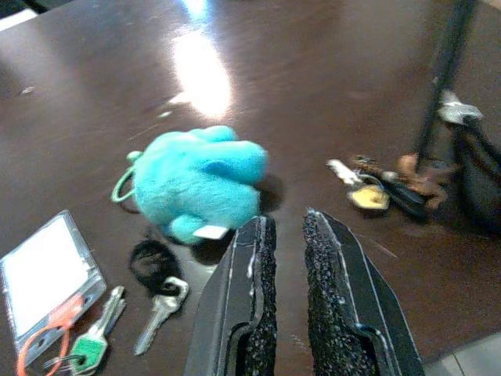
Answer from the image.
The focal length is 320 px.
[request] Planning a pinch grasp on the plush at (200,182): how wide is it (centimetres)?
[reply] 9.0 cm.
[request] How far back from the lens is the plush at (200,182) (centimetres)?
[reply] 19.7 cm.
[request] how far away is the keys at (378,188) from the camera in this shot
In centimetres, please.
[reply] 20.2 cm.
